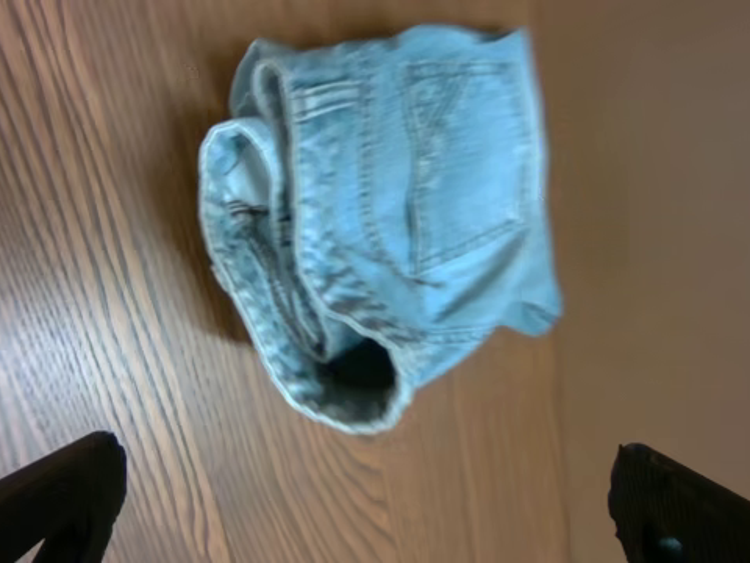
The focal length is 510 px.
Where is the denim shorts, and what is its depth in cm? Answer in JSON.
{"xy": [375, 155], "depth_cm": 28.2}
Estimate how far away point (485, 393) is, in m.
0.462
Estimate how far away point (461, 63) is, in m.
0.308
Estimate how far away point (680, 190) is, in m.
0.389
